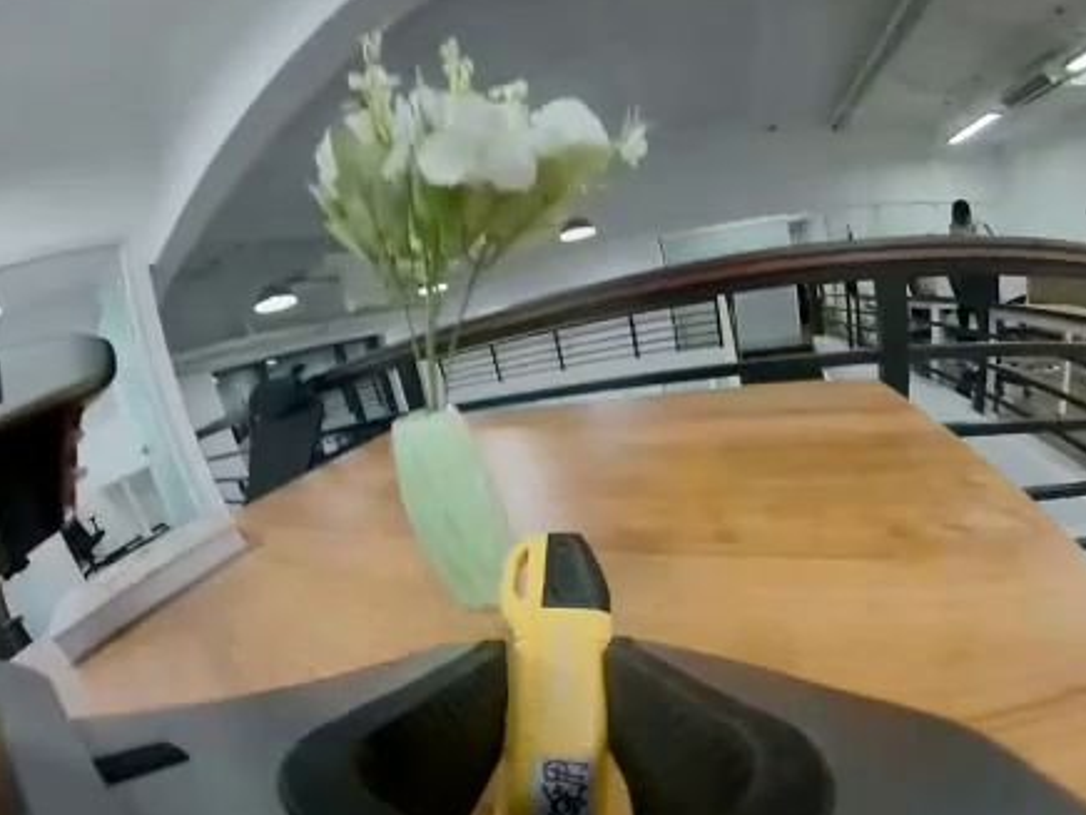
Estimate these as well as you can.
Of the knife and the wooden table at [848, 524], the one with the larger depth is the wooden table.
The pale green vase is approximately 6 centimeters in width.
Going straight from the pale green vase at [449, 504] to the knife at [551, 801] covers 16 centimeters.
